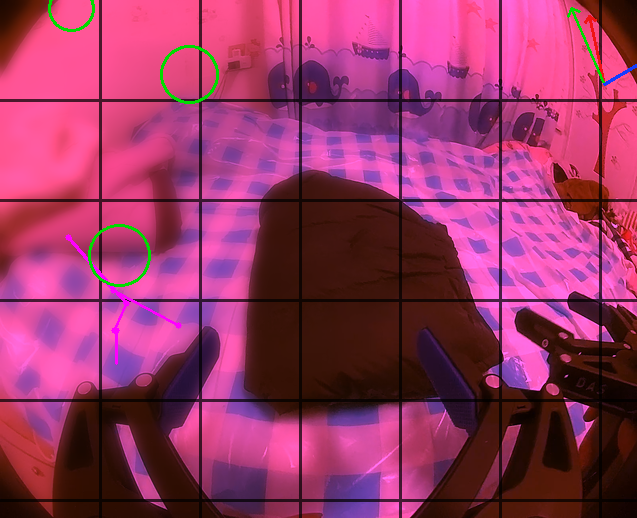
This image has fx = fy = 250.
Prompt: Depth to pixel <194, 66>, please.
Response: Approximately 34.8 in.

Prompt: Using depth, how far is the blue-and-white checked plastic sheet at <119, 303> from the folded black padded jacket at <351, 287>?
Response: 15.4 in

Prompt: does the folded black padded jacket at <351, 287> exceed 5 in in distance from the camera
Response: yep

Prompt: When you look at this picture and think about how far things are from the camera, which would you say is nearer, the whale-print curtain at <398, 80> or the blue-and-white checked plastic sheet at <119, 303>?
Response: The blue-and-white checked plastic sheet is in front.

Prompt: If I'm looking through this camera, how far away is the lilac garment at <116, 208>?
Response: That's 14.3 in.

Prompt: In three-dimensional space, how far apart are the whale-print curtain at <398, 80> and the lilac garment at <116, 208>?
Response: I get 43.5 in.

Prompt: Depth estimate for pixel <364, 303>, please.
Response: Approximately 8.6 in.

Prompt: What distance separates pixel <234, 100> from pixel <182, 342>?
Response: It comes to 48.2 in.

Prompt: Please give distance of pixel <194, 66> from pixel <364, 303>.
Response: roughly 56.5 in

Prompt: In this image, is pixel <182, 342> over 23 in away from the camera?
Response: nope

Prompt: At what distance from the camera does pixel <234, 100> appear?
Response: Depth: 40.5 in.

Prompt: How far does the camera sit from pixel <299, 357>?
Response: It's roughly 7.9 in from the lens.

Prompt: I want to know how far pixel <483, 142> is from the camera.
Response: The camera is 39.5 in from pixel <483, 142>.

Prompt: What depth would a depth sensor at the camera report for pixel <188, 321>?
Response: About 12.5 in from the camera.

